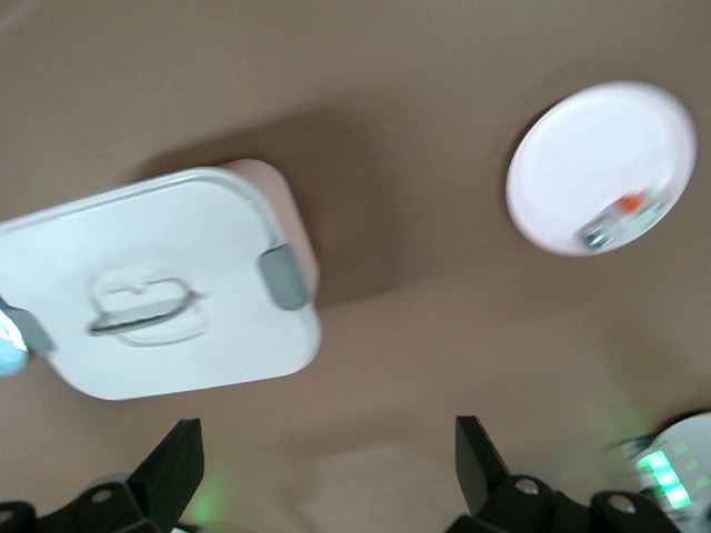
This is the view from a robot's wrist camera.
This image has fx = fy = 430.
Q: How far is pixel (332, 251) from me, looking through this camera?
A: Pixel (332, 251) lies at roughly 56.5 centimetres from the camera.
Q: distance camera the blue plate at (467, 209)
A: I don't see the blue plate anywhere in the frame.
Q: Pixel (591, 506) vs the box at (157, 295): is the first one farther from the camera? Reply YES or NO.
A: NO
